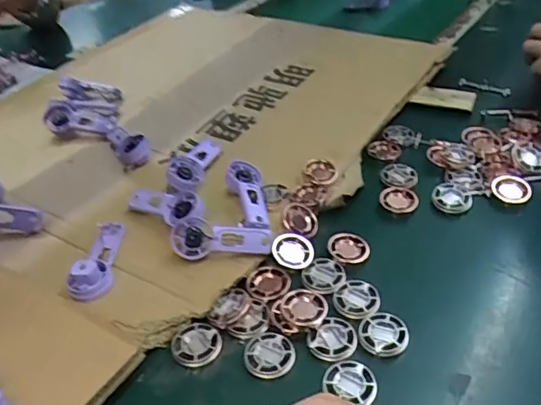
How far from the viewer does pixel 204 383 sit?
1.386ft

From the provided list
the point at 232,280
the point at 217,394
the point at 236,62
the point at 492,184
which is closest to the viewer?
the point at 217,394

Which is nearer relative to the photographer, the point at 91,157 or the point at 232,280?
the point at 232,280

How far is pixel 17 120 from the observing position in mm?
765

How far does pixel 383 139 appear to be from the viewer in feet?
2.11

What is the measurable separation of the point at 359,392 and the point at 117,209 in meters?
0.33

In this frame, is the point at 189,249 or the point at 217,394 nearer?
the point at 217,394

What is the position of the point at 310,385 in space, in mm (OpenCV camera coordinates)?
(31, 143, 415)

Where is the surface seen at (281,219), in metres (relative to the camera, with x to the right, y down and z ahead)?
(0.011, 0.018, 0.543)

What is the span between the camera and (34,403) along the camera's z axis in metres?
0.39

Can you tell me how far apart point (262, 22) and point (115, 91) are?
0.26 m

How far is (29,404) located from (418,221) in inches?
15.12

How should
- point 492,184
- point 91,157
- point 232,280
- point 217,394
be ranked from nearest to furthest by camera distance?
point 217,394, point 232,280, point 492,184, point 91,157

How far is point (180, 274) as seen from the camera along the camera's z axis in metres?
0.50

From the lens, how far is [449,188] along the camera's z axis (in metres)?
0.56

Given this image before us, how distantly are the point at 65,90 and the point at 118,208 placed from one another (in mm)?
278

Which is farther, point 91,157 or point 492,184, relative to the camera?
point 91,157

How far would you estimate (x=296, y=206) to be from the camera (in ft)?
1.78

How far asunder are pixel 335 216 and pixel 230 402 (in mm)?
222

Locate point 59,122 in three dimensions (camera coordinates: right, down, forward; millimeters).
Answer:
(-274, -104, 705)

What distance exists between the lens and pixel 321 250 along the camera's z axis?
50.8 cm

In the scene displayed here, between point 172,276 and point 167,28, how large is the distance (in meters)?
0.49

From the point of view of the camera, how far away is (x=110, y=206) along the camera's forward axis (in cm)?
60.2
